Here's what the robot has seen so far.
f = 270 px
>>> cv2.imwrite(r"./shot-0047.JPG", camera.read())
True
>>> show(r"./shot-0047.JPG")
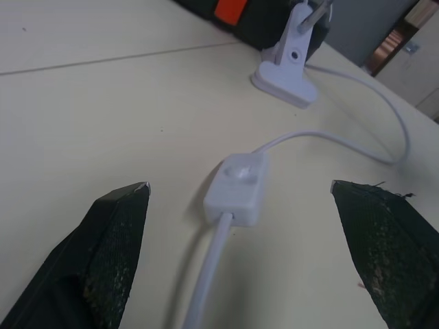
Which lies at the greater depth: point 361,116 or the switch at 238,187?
point 361,116

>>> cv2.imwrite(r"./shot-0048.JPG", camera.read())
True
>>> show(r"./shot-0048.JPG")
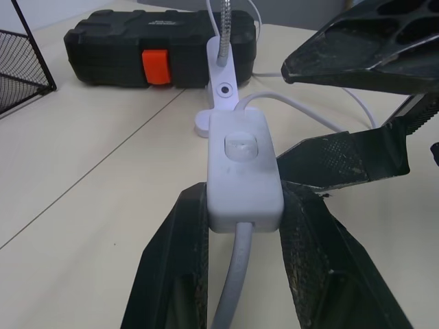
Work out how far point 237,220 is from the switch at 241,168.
0.7 in

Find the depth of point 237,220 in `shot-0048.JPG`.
3.2 in

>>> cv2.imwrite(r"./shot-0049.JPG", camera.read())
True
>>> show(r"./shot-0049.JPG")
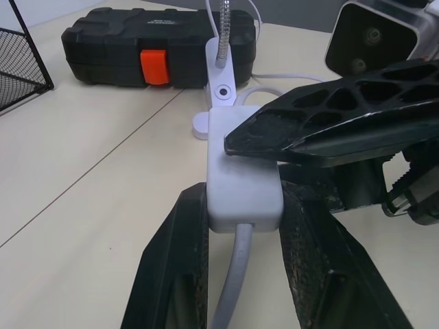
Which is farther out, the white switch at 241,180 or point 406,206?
point 406,206

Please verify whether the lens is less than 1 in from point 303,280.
no

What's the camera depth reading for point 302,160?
3.2 in

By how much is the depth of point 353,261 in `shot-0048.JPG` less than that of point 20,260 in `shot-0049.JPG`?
5.3 in

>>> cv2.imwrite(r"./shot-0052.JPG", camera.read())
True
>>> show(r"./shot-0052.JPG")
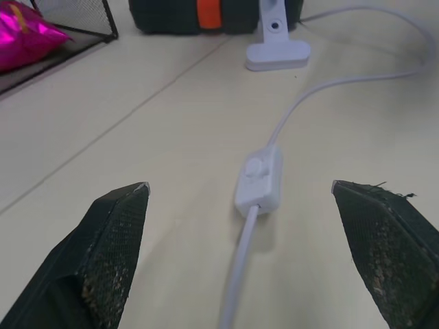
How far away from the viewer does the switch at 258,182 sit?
6.4 in

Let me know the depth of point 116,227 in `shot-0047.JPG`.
2.8 in

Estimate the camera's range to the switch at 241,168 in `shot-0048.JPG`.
3.4 in

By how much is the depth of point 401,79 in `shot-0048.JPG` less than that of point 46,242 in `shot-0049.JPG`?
5.6 in

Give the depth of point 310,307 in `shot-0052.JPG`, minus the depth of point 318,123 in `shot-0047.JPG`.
-6.1 in

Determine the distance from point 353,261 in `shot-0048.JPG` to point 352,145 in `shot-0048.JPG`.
3.6 in

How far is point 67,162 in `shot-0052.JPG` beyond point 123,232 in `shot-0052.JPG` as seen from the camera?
6.3 in

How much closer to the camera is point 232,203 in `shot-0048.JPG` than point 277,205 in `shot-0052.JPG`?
3.1 in

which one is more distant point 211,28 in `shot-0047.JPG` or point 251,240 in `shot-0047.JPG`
point 211,28 in `shot-0047.JPG`

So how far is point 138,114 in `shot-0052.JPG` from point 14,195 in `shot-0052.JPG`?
5.0 in

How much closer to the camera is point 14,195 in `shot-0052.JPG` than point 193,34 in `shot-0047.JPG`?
3.3 in

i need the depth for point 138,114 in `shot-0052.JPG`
10.7 in

